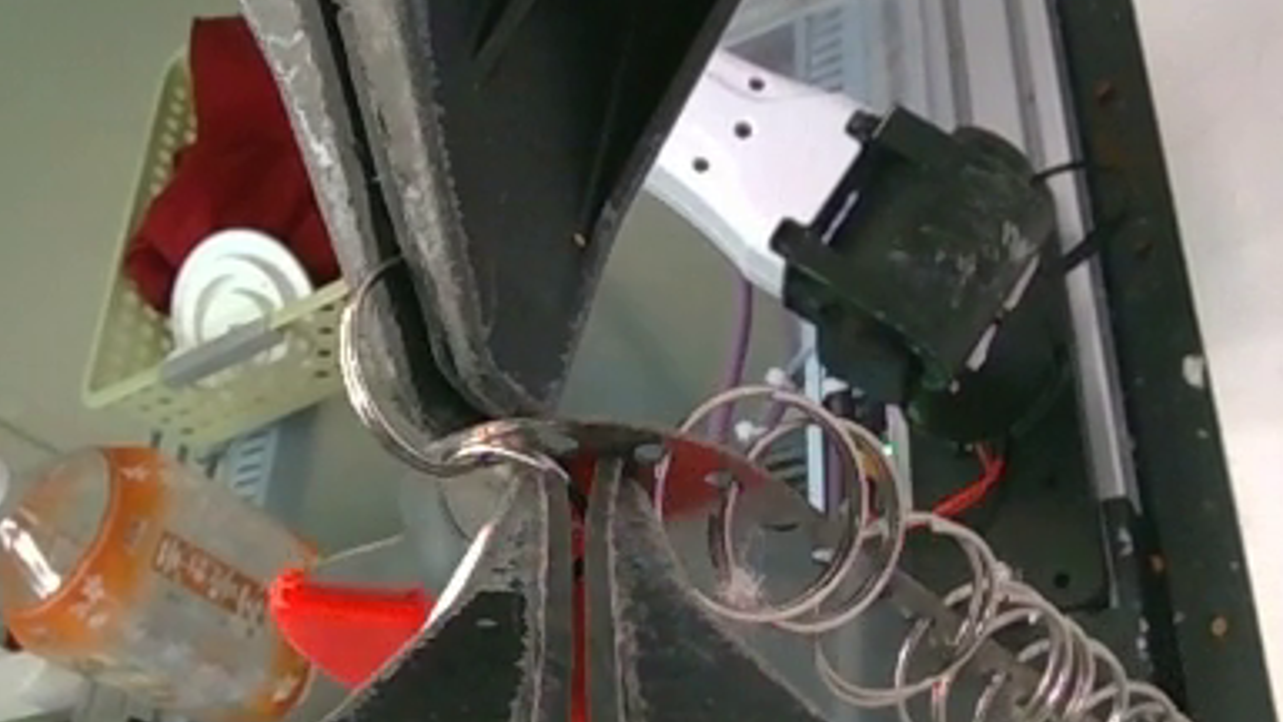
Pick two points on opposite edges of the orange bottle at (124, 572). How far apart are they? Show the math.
True size ≈ 9.8 cm
Edge pixels: (81, 670), (173, 462)
Size in pixels = √((173 − 81)² + (670 − 462)²) = 227 px
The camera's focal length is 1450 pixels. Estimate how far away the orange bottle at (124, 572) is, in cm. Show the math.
Distance from the camera = focal length × true size ÷ size in pixels = 1450 × 9.8 ÷ 227 = 62.6 cm
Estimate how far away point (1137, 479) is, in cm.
53.8
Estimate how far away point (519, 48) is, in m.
0.156
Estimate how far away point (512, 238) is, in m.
0.148
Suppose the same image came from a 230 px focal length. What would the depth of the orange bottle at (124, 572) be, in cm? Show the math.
Distance from the camera = focal length × true size ÷ size in pixels = 230 × 9.8 ÷ 227 = 9.9 cm
